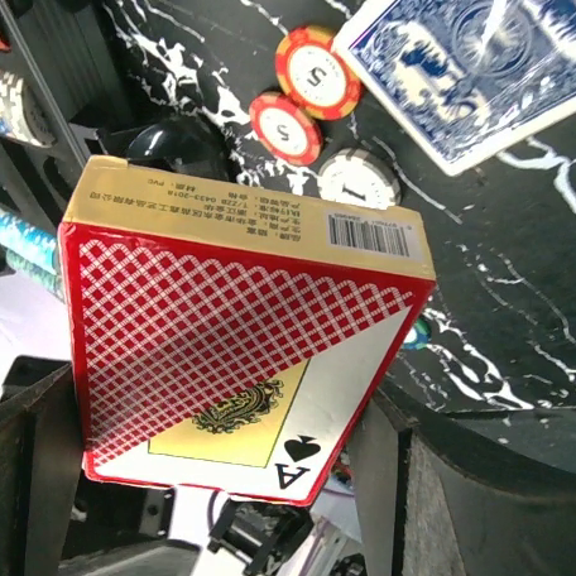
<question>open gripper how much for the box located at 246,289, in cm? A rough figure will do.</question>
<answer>6 cm</answer>
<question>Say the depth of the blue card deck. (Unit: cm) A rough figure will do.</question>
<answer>16 cm</answer>
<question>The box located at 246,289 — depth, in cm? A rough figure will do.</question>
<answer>10 cm</answer>
